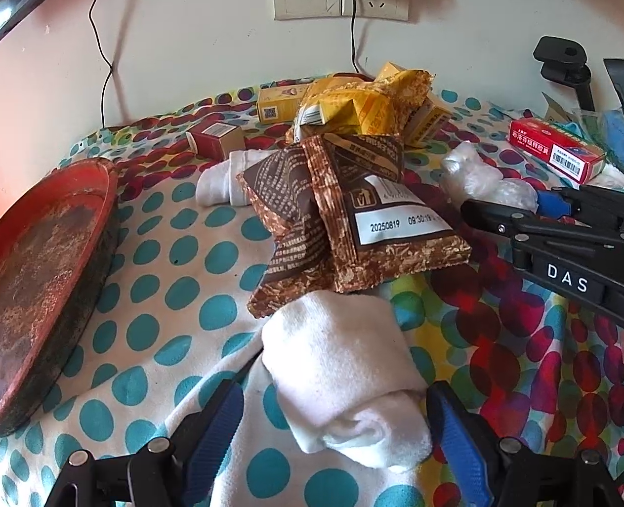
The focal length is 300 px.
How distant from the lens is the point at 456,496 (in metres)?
0.094

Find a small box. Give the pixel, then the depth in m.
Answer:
(213, 139), 0.265 m

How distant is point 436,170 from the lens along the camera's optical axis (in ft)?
0.830

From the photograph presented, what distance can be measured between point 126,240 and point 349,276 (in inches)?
7.65

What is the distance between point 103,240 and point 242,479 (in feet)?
0.618

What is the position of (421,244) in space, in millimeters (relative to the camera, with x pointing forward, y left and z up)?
(136, -51, 5)

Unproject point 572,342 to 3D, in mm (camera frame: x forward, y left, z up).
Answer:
(135, -168, -50)

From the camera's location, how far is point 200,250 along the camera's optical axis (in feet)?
0.673

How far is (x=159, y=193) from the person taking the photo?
258 millimetres

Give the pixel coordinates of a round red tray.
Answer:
[28, 280]

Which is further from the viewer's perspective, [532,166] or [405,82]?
[532,166]

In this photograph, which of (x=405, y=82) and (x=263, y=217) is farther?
(x=405, y=82)

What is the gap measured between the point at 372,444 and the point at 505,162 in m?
0.299

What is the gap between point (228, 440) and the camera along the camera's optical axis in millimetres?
90

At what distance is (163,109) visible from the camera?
40.4 cm

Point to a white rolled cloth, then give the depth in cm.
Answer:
(344, 374), 9.6 cm

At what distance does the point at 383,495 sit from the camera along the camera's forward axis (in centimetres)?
9.9

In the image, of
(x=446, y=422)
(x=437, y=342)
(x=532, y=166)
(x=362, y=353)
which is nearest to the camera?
(x=446, y=422)

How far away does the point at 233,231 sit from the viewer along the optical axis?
212mm

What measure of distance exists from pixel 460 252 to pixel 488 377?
0.228 ft

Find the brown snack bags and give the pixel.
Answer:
(349,216)
